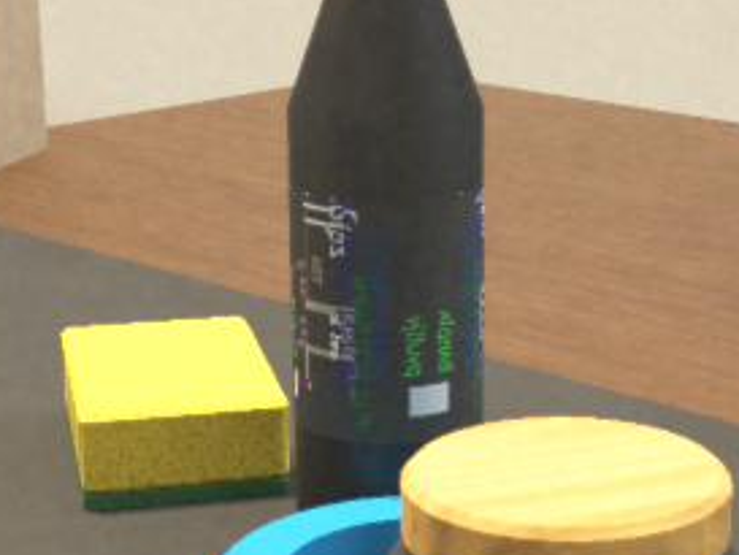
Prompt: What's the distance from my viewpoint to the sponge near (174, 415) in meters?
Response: 0.662 metres

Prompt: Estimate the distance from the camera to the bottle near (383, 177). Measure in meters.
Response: 0.586 metres

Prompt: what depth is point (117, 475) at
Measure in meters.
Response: 0.663 metres

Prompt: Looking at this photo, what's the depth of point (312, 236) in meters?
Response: 0.601 metres

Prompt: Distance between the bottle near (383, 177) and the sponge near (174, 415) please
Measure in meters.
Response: 0.126 metres

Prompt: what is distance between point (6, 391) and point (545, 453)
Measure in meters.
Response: 0.426 metres

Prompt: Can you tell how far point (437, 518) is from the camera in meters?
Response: 0.377 metres

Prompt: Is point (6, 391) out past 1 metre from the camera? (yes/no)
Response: No

